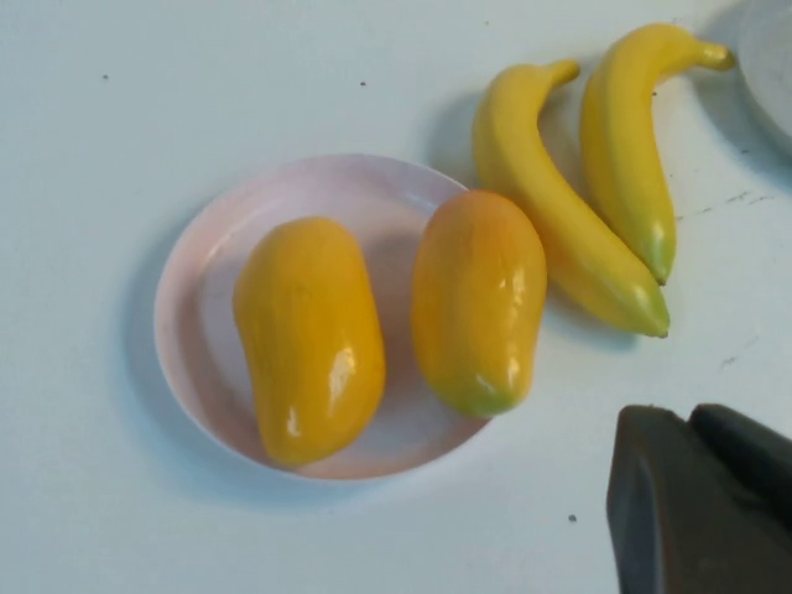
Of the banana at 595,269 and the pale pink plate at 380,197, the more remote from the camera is the pale pink plate.
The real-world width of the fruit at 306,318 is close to 2.4 inches.
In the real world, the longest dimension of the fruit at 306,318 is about 4.2 inches.
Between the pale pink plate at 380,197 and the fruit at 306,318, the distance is 4.7 inches.
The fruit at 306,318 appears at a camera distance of 12.4 inches.
